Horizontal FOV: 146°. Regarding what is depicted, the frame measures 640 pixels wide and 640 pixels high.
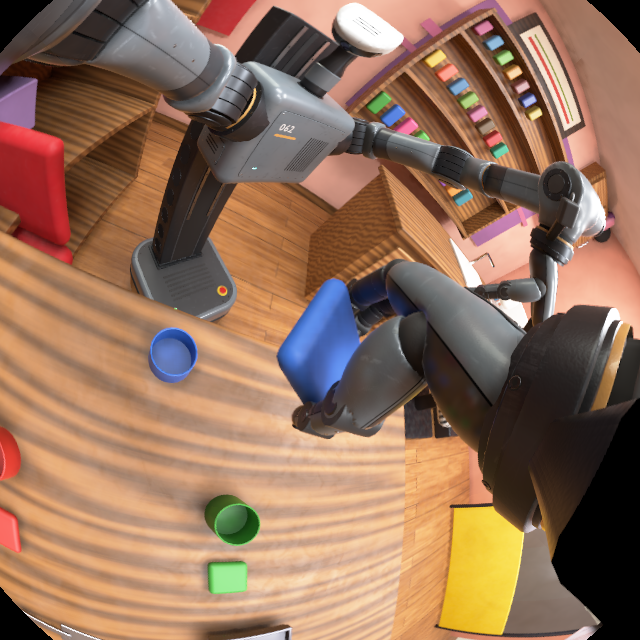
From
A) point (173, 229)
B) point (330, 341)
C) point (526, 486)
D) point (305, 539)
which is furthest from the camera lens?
point (173, 229)

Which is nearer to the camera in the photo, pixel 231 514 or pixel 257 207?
pixel 231 514

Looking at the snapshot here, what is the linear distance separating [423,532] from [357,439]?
2.081 m

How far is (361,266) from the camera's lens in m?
1.349

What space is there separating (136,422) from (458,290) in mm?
429

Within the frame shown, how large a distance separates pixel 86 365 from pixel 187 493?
258 millimetres

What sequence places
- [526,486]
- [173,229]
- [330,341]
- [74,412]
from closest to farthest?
[526,486] < [330,341] < [74,412] < [173,229]

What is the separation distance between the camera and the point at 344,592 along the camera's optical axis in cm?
33.9

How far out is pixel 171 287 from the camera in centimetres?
89.5

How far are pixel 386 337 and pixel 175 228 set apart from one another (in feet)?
2.937

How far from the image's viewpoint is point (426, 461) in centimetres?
191.8

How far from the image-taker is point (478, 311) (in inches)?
2.63

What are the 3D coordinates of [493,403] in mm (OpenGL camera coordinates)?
(43, -21, -49)

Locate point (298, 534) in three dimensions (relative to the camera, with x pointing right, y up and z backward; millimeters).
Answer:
(-42, -424, -368)

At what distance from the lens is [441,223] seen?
7.765 ft

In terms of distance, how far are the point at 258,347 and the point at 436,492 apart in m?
2.466

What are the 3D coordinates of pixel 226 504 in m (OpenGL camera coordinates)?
(-0.140, -0.277, -0.288)

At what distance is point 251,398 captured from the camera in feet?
1.440

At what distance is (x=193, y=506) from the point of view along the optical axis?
0.289m

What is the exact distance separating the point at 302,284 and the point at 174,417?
4.840ft

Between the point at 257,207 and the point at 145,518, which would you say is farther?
the point at 257,207

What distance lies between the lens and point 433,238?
1.373 m
